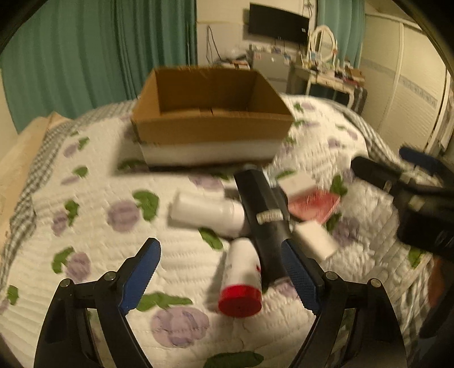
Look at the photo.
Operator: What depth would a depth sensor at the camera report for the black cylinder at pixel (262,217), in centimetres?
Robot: 17.7
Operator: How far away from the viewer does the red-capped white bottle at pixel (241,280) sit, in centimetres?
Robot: 11.8
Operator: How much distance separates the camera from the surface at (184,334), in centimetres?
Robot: 10.1
